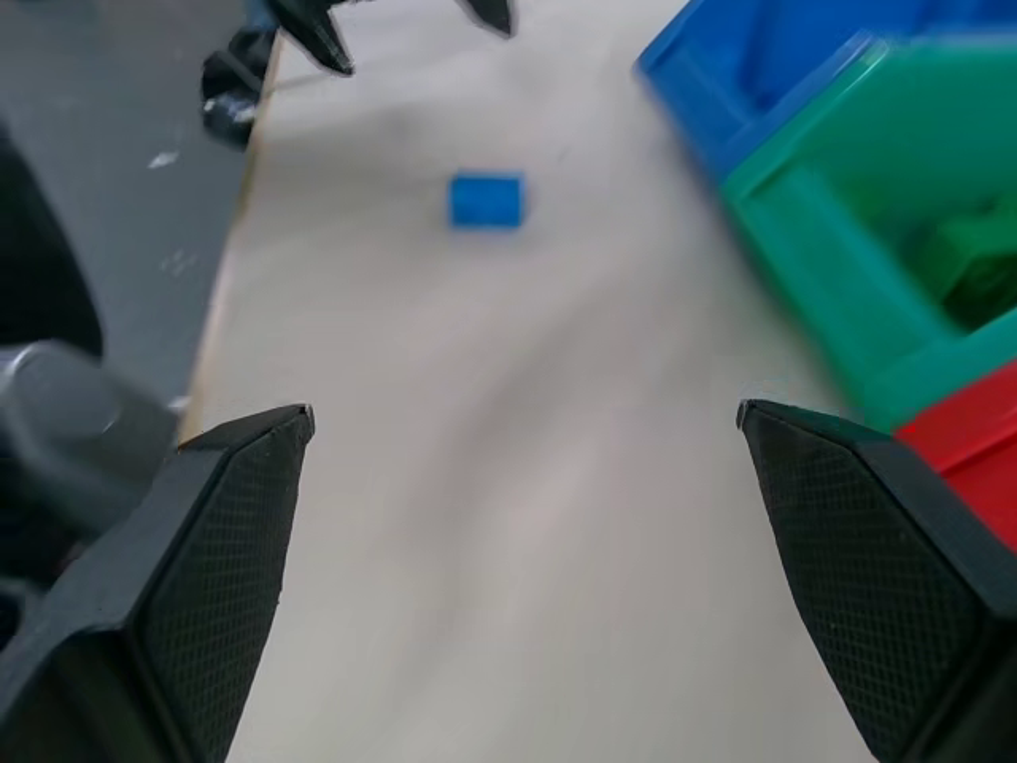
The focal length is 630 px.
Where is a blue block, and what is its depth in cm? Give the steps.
Pixel: (485, 199)
Opposite edges: (448, 198), (523, 201)
Span in the image = sqrt((523 - 448)^2 + (201 - 198)^2) = 75 px
Real span: about 3.1 cm
Depth = focal length * real span / span in the image = 630 * 3.1 / 75 = 26.0 cm
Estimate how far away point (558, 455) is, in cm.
19.1
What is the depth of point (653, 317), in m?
0.230
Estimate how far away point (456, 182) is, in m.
0.261
